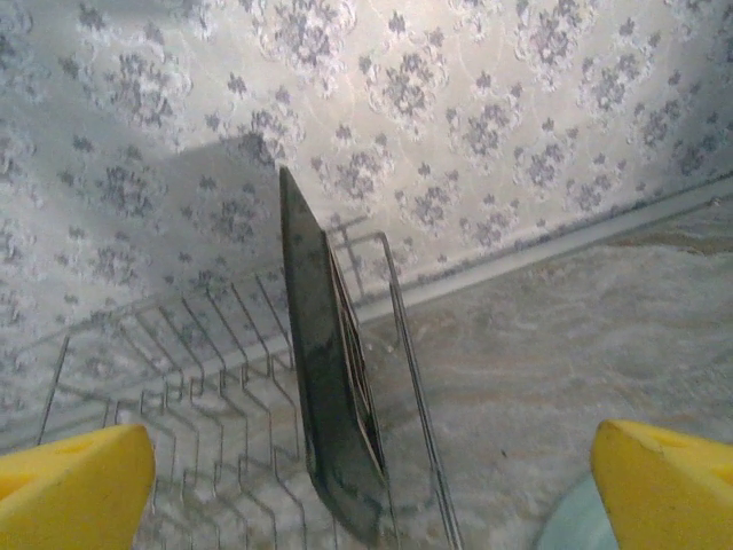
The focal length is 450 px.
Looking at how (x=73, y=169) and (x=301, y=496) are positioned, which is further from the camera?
(x=301, y=496)

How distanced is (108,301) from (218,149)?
20.5 centimetres

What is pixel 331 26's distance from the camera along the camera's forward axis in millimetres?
290

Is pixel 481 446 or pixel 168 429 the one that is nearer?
pixel 481 446

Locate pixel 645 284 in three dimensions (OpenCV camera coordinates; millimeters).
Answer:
(275, 9, 440)

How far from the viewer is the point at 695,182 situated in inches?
19.66

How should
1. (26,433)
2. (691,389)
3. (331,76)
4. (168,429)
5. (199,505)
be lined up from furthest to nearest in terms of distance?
(26,433) > (168,429) > (199,505) > (691,389) > (331,76)

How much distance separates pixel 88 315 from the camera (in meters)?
0.44

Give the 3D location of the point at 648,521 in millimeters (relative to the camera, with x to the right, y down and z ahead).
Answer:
(49, 43, 78)

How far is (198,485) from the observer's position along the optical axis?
1.417 feet

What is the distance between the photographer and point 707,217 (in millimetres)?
467

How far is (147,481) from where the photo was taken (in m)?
0.09

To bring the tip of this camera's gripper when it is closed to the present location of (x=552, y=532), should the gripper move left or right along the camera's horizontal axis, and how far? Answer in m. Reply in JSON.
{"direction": "right", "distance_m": 0.135}

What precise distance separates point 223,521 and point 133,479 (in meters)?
0.38

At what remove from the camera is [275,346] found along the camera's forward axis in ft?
1.65

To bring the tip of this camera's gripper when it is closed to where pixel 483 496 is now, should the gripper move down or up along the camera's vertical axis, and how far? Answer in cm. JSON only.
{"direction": "down", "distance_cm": 14.8}

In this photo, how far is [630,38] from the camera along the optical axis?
1.142 ft

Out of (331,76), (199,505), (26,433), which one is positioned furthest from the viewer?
(26,433)

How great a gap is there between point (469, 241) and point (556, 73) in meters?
0.19

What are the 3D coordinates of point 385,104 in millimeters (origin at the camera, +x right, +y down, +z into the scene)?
(13, -131, 342)

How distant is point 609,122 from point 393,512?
39.7 centimetres

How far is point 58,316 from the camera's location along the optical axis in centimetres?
42.7

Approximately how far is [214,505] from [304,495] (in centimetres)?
8.9

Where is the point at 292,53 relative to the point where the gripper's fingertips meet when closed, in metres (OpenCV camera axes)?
(-0.051, -0.184, 0.204)

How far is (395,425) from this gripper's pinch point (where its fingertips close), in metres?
0.34

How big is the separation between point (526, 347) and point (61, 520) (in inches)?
16.41

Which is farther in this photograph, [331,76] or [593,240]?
[593,240]
